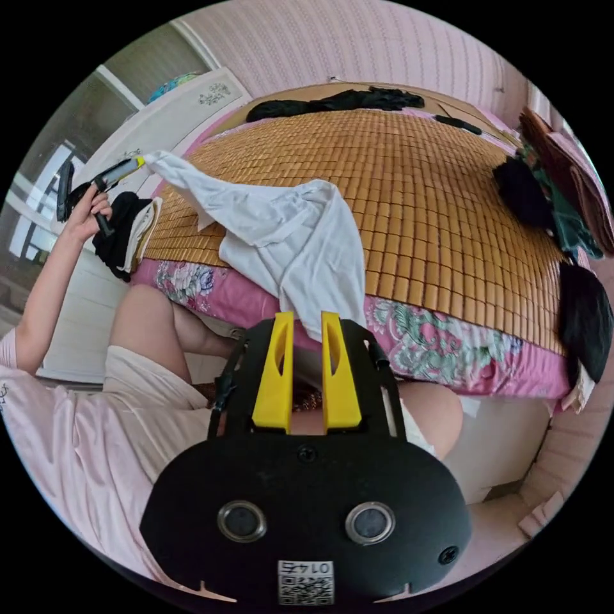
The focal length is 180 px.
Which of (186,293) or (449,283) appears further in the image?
(186,293)

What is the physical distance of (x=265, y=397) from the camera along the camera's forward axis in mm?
65

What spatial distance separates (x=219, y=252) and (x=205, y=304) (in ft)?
0.421

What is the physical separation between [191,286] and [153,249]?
0.364m

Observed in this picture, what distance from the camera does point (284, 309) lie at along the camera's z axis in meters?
0.309

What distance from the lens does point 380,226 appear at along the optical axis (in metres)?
0.295

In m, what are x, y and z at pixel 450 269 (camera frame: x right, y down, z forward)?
(0.246, -0.077, 0.247)

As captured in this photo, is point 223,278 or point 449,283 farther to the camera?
point 223,278

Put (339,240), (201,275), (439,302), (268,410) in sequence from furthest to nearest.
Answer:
(201,275) > (339,240) > (439,302) > (268,410)

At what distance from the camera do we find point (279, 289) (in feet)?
1.040

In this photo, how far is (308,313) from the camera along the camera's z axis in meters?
0.296

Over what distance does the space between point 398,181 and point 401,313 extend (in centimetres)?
30.8

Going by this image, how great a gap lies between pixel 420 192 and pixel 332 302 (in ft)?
1.037

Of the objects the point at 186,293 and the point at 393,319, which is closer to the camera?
the point at 393,319

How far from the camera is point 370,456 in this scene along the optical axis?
0.138ft

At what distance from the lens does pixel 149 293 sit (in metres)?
0.398

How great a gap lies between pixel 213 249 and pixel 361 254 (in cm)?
34.5

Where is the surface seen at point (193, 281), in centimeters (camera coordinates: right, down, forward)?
(-28.6, -8.1, 38.8)

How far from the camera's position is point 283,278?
31.5 centimetres

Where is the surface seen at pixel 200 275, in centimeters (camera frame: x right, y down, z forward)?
(-26.3, -9.5, 38.5)

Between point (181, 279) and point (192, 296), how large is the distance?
0.073m

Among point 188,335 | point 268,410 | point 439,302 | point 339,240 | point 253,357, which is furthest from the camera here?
point 188,335

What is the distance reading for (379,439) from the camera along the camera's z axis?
46mm
